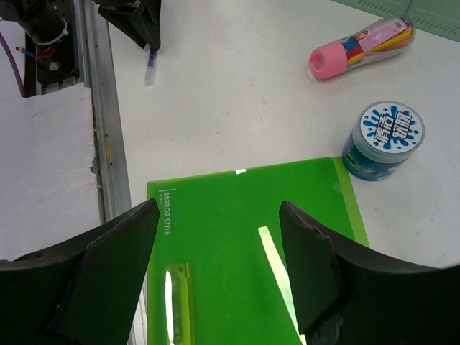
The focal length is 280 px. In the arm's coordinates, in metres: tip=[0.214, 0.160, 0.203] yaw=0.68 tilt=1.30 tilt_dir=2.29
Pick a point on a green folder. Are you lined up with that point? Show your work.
Green folder: pixel (244, 215)
Going straight down, the gripper lands at: (243, 256)
Error right in the image ≈ 0.002 m
Error up in the image ≈ 0.047 m
Image right, in the arm's axes = (cos(yaw), sin(yaw)) = (cos(0.68), sin(0.68)) = (0.778, 0.629)
Image up, in the arm's axes = (-sin(yaw), cos(yaw)) = (-0.629, 0.778)
Move = error right × image right + error up × image up = 0.002 × (0.778, 0.629) + 0.047 × (-0.629, 0.778) = (-0.028, 0.038) m
New position = tip + move = (0.214, 0.160) + (-0.028, 0.038) = (0.186, 0.198) m
Length of the move = √((-0.028)² + 0.038²) = 0.047 m
Lined up (within 0.02 m)? 0.047 ≥ 0.02, so no
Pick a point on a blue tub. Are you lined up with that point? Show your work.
Blue tub: pixel (383, 140)
Going straight down, the gripper lands at: (243, 256)
Error right in the image ≈ 0.144 m
Error up in the image ≈ 0.100 m
Image right, in the arm's axes = (cos(yaw), sin(yaw)) = (cos(0.68), sin(0.68)) = (0.778, 0.629)
Image up, in the arm's axes = (-sin(yaw), cos(yaw)) = (-0.629, 0.778)
Move = error right × image right + error up × image up = 0.144 × (0.778, 0.629) + 0.100 × (-0.629, 0.778) = (0.049, 0.168) m
New position = tip + move = (0.214, 0.160) + (0.049, 0.168) = (0.263, 0.328) m
Length of the move = √(0.049² + 0.168²) = 0.175 m
Lined up (within 0.02 m)? 0.175 ≥ 0.02, so no
